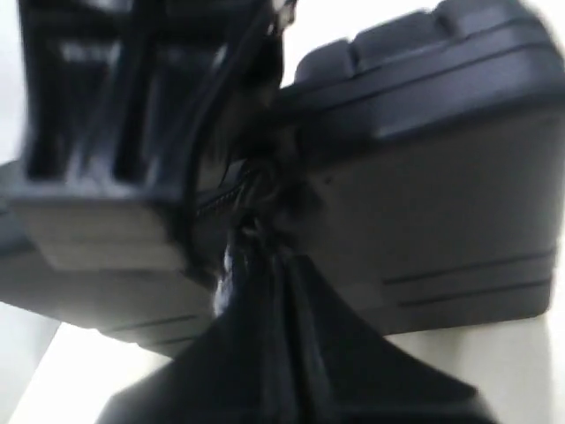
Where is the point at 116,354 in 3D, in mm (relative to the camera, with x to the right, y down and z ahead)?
(-151, 149, 403)

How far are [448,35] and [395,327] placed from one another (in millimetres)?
192

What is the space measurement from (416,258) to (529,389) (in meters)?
0.138

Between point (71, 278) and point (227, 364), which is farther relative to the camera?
point (71, 278)

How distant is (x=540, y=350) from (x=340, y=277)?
15.2 cm

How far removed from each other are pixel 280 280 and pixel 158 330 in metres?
0.207

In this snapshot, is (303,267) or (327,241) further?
(327,241)

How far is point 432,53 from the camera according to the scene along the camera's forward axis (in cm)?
14.3

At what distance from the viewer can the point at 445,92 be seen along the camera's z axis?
133 mm

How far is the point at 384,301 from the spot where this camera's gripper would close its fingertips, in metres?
0.136

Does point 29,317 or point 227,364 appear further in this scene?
point 29,317

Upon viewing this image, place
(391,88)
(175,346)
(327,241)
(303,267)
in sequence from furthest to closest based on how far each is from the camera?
(175,346) → (327,241) → (391,88) → (303,267)

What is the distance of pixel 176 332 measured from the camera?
0.283 meters

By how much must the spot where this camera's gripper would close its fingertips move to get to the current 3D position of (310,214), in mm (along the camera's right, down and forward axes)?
(10, -24, 44)

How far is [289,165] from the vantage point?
0.149m

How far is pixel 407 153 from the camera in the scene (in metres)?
0.136

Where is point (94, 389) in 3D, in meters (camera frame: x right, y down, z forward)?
(-0.167, 0.176, 0.392)

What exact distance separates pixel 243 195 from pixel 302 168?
25 millimetres

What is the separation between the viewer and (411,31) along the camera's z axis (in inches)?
6.00

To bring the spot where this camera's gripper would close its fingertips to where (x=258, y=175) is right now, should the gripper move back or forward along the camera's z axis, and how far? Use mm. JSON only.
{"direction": "forward", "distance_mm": 33}

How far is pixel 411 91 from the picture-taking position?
0.138 m

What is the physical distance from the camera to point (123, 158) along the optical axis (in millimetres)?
82

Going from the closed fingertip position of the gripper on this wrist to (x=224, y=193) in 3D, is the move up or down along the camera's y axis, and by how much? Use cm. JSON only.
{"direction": "up", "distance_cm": 3.2}

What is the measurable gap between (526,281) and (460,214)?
3.39 inches

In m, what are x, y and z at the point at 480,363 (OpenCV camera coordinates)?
(0.127, 0.108, 0.278)

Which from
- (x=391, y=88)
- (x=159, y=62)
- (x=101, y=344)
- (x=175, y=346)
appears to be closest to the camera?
(x=159, y=62)

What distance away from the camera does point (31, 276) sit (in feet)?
0.684
